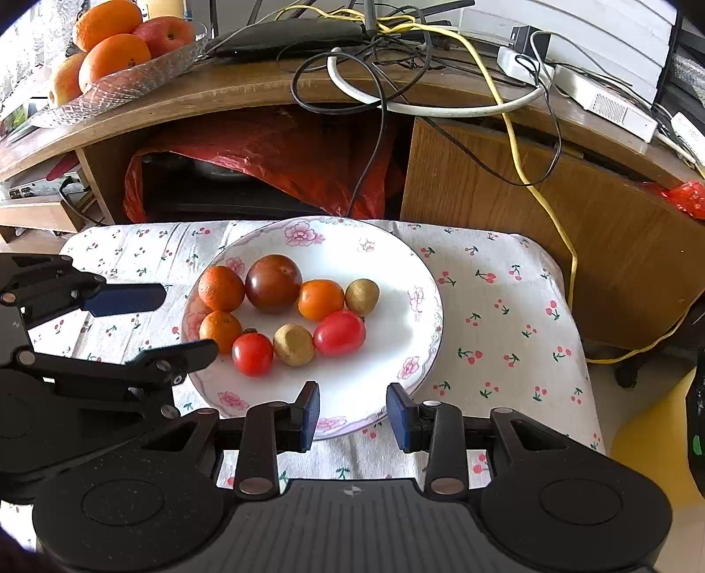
Q1. Between the glossy glazed plate at pixel [422, 283] and the point at [139, 401], which is at greater depth?
A1. the glossy glazed plate at pixel [422, 283]

Q2. Of the point at [580, 398] and the point at [621, 320], which sits deeper in the scene?
A2. the point at [621, 320]

Q3. What's the extra depth of the point at [380, 249] beyond the point at [422, 392], in mm? A rough figure will do.
A3. 41 mm

Q4. how far is the point at [580, 398] from the glossy glazed plate at pixel [422, 283] in real life
In mm, please. A rough figure will do.
A4. 152 mm

Q5. Need depth of the point at [390, 439] from the camera. In mm, please. A rough figure will do.
A5. 196 mm

Q6. Distance of the point at [469, 334] from camera < 100 mm?
A6. nope

Q7. distance the point at [621, 320] and the point at [380, 249]
In mm, please. A rough figure will do.
A7. 345 mm

